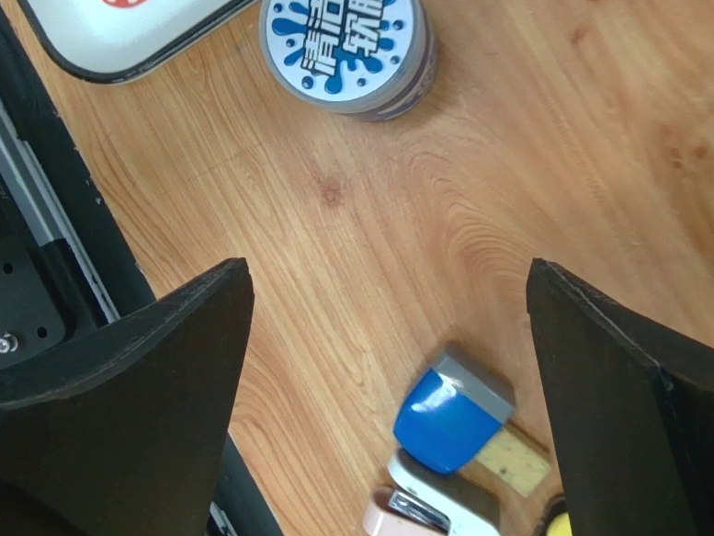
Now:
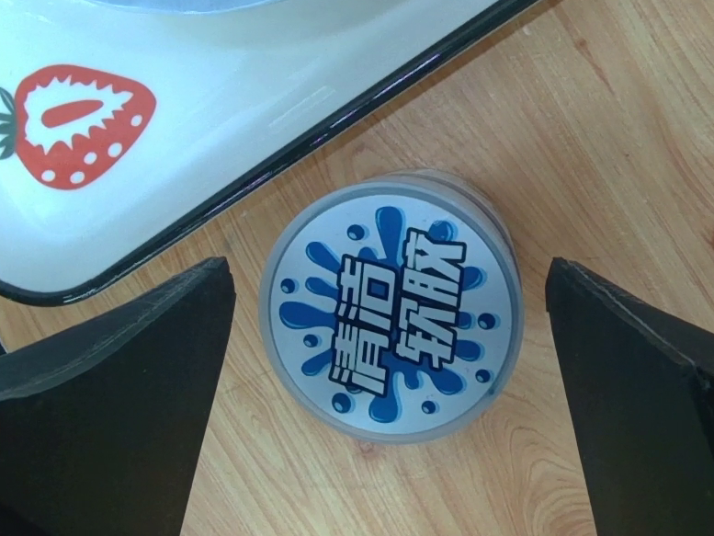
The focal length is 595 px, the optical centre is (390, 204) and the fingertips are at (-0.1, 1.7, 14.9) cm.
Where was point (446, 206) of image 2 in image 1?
out of view
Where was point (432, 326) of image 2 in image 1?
[365, 30]
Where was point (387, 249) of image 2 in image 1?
out of view
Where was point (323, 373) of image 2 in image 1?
[297, 63]
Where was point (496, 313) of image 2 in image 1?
[404, 19]
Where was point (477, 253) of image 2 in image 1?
out of view
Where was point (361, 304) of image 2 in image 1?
[322, 18]
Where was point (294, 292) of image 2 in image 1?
[281, 12]
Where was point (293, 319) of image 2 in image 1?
[280, 29]
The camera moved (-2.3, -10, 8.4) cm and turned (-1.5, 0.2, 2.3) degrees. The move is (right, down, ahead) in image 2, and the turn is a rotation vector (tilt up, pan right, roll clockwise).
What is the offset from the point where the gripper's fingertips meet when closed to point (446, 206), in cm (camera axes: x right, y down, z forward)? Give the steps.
In image 1: out of view, so can't triangulate
Estimated depth: about 13.6 cm
Right of the camera = (x - centre x) * depth / focal length = (446 - 390) * 13.6 / 595 = 1.3 cm
Down from the camera = (y - centre y) * depth / focal length = (206 - 204) * 13.6 / 595 = 0.0 cm
Offset = (right, down, depth) - fingertips = (1.3, 0.0, 13.6) - (-0.1, 1.7, 14.9) = (1.4, -1.7, -1.3) cm
Between the fingers? no
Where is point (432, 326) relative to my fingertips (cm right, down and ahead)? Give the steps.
In image 1: (365, 30)
Lens distortion: small
With the camera's turn undone = (365, 30) rotated by (1.5, -0.2, -2.3) degrees = (355, 14)
Parallax in y = 14 - 326 = -312 px
Pixels from centre = 14 - 204 = -190 px
Depth = (focal length * move down - pixels from centre * move ahead) / parallax = (595 * (-10) - (-190) * 8.4) / (-312) = (-5950 - (-1596)) / (-312) = -4354 / (-312) = 14.0 cm
Right of the camera = (x - centre x) * depth / focal length = (432 - 390) * 14.0 / 595 = 1.0 cm
Down from the camera = (y - centre y) * depth / focal length = (326 - 204) * 14.0 / 595 = 2.9 cm
Offset = (right, down, depth) - fingertips = (1.0, 2.9, 14.0) - (-0.1, 1.7, 14.9) = (1.1, 1.2, -0.9) cm
Between the fingers? yes
